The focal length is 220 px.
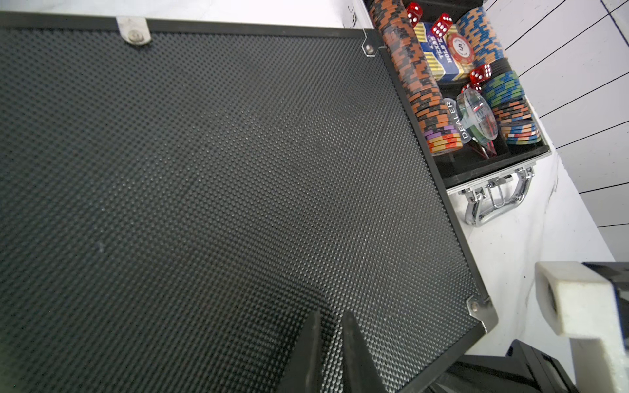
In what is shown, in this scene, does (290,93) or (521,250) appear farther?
(521,250)

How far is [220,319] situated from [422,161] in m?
0.14

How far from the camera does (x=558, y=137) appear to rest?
1.362 ft

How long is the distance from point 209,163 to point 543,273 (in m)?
0.19

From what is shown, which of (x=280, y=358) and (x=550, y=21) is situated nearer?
(x=280, y=358)

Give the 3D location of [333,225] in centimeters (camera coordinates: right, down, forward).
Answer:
(0.7, 1.3, 10.7)

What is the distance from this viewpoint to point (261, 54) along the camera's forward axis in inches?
4.64

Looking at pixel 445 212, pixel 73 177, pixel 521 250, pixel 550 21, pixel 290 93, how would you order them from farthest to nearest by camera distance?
pixel 550 21
pixel 521 250
pixel 445 212
pixel 290 93
pixel 73 177

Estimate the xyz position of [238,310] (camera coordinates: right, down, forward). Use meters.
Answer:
(-0.031, 0.040, 0.082)

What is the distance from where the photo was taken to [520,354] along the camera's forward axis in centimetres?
15.4

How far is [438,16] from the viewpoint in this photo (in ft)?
0.86

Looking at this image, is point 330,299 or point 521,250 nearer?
point 330,299

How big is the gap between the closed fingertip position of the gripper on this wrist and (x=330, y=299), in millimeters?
10

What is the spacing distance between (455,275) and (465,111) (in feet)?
0.59

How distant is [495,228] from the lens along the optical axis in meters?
0.25

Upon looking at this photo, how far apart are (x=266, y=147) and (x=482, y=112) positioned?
264 millimetres

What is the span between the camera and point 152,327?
0.07 m

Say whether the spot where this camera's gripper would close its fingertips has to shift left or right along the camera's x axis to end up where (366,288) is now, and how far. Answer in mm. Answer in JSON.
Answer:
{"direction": "right", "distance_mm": 22}

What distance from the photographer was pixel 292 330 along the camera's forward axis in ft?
0.29

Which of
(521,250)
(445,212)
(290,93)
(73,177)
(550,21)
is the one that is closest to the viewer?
(73,177)

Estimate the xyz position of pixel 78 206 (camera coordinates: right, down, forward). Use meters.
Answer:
(-0.082, 0.003, 0.074)

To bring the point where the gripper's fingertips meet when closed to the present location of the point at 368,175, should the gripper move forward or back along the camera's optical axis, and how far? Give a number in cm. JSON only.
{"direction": "forward", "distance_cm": 2.9}

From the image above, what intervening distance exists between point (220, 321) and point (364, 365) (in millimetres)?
51

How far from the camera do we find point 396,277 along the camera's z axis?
0.11 meters

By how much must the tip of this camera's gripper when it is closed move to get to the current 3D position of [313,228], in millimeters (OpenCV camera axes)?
(-3, -37, 7)

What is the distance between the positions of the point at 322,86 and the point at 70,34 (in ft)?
0.35

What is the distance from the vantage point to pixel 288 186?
10.4 centimetres
